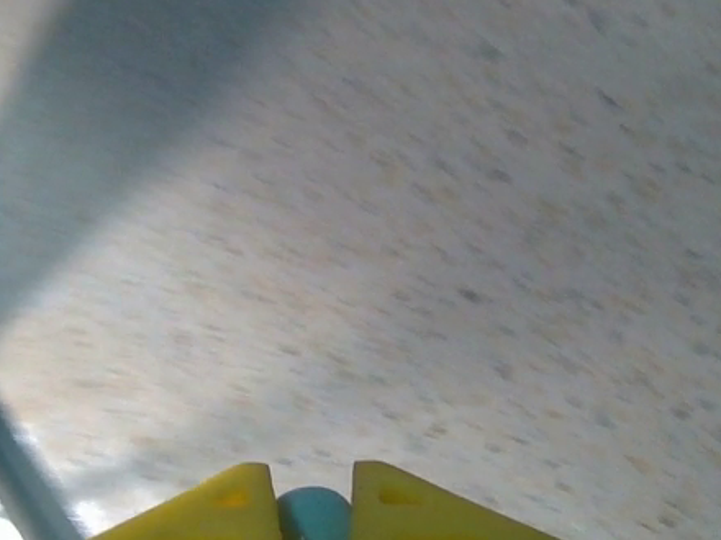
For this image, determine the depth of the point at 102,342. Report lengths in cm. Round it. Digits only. 28
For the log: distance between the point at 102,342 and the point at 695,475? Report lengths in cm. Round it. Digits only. 23
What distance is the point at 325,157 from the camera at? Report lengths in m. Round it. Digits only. 0.23
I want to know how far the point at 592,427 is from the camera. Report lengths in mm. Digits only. 176
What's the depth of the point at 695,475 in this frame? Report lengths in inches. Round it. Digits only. 6
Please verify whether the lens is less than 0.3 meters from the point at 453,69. yes
